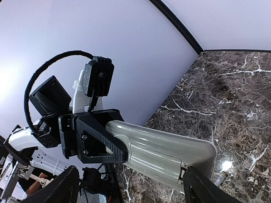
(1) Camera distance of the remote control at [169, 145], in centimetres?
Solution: 11 cm
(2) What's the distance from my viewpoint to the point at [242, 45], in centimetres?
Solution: 42 cm
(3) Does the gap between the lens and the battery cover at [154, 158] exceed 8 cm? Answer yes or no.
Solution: yes
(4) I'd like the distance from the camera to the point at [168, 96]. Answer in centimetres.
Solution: 64 cm
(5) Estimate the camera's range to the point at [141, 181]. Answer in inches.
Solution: 17 in
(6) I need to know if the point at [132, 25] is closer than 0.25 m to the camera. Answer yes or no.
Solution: no
